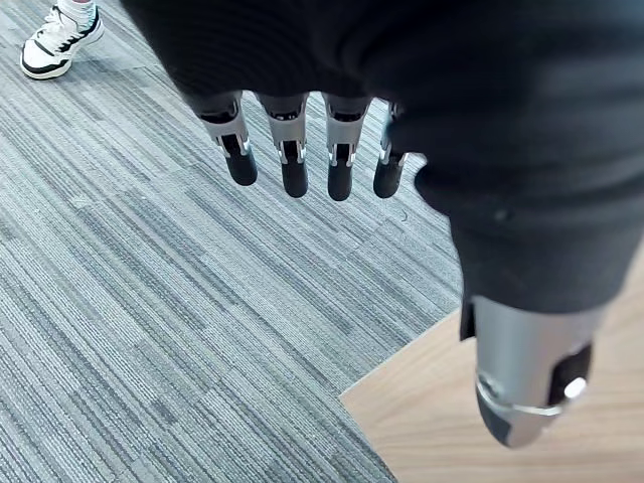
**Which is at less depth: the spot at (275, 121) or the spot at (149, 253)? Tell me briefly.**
I'd say the spot at (275, 121).

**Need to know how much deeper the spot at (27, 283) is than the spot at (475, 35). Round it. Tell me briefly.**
48 cm.

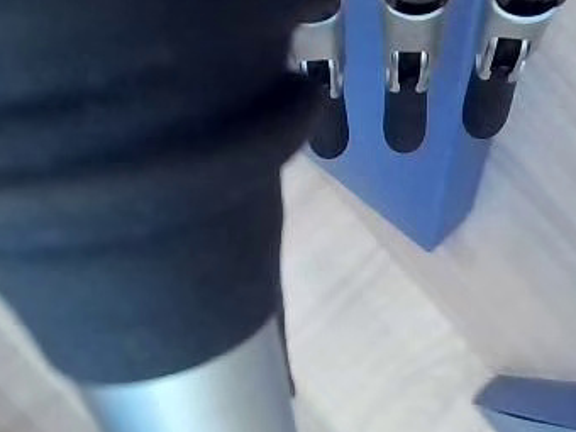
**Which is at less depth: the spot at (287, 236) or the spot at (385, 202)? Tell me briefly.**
I'd say the spot at (385, 202).

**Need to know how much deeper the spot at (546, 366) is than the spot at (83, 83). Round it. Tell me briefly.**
28 cm.

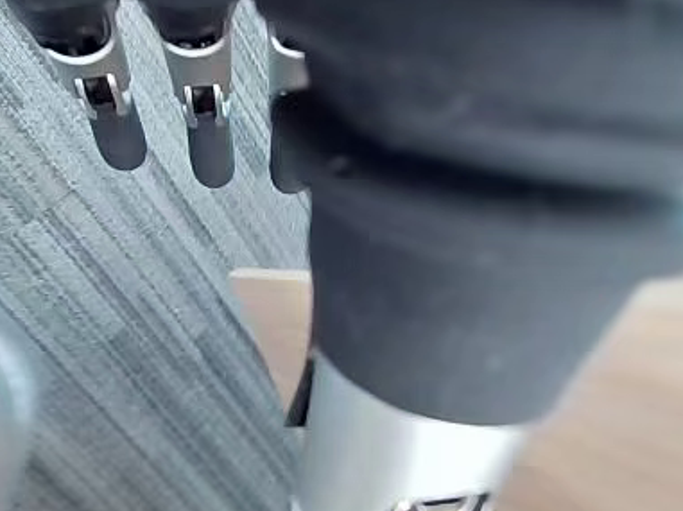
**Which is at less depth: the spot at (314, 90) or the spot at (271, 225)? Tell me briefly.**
I'd say the spot at (314, 90).

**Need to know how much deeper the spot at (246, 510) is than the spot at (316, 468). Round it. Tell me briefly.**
63 cm.

